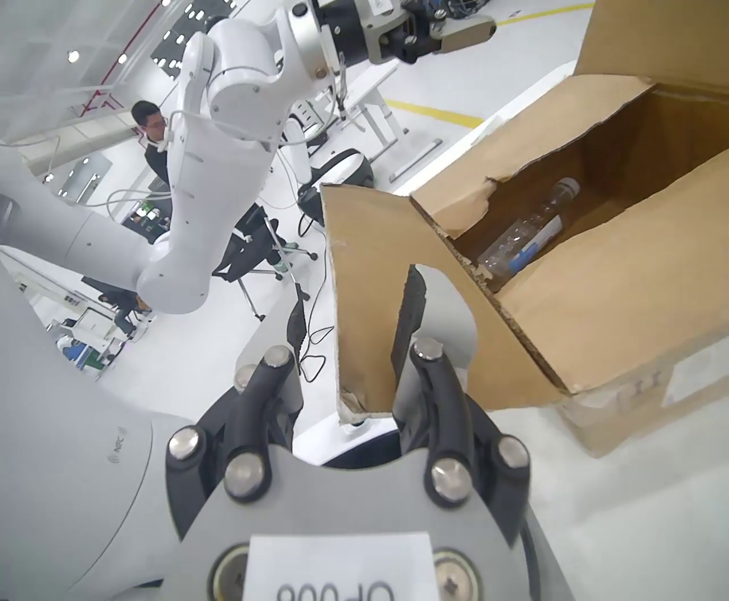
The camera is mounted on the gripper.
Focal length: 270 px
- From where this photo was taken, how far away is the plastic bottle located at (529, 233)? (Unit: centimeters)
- 32.3 centimeters.
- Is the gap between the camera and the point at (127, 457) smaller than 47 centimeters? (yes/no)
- Yes.
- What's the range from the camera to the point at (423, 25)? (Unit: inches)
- 8.8 inches.
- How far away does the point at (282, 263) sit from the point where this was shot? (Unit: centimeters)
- 241.2 centimeters.
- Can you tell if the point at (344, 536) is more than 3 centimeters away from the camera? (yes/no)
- Yes.
